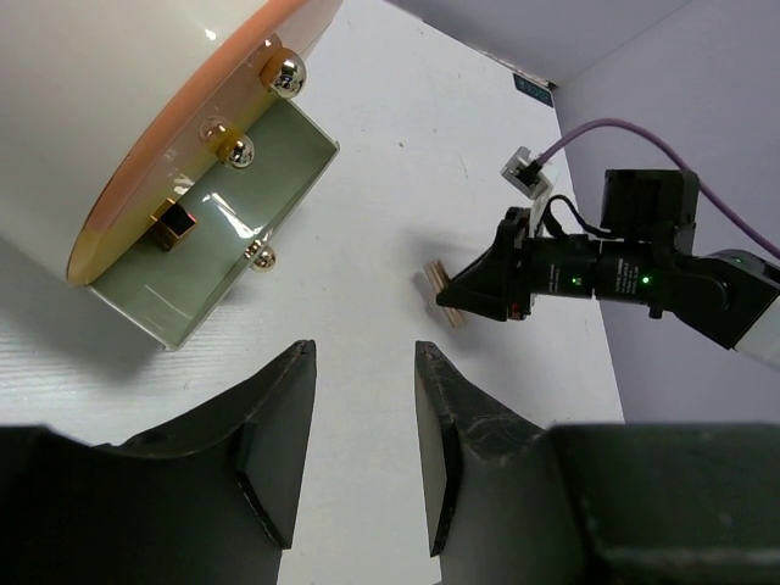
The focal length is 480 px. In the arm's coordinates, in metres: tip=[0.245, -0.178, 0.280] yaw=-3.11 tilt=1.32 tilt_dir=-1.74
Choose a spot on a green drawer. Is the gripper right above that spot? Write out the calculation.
Green drawer: pixel (233, 233)
Where the gripper would land: (147, 422)
Gap right in the image ≈ 0.015 m
Gap up in the image ≈ 0.123 m
Image right, in the arm's axes = (cos(yaw), sin(yaw)) = (cos(-3.11), sin(-3.11)) = (-1.000, -0.032)
Image up, in the arm's axes = (-sin(yaw), cos(yaw)) = (0.032, -1.000)
Move = gap right * image right + gap up * image up = 0.015 * (-1.000, -0.032) + 0.123 * (0.032, -1.000) = (-0.011, -0.123) m
Goal = tip + move = (0.245, -0.178) + (-0.011, -0.123) = (0.234, -0.301) m
Distance to move = sqrt((-0.011)^2 + (-0.123)^2) = 0.123 m
Lined up (within 0.02 m)? 0.123 >= 0.02, so no
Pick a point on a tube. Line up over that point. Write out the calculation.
Tube: pixel (435, 274)
Where the gripper would land: (147, 422)
Gap right in the image ≈ 0.270 m
Gap up in the image ≈ 0.182 m
Image right, in the arm's axes = (cos(yaw), sin(yaw)) = (cos(-3.11), sin(-3.11)) = (-1.000, -0.032)
Image up, in the arm's axes = (-sin(yaw), cos(yaw)) = (0.032, -1.000)
Move = gap right * image right + gap up * image up = 0.270 * (-1.000, -0.032) + 0.182 * (0.032, -1.000) = (-0.264, -0.191) m
Goal = tip + move = (0.245, -0.178) + (-0.264, -0.191) = (-0.019, -0.369) m
Distance to move = sqrt((-0.264)^2 + (-0.191)^2) = 0.326 m
Lined up to begin with (within 0.02 m)? 0.326 >= 0.02, so no
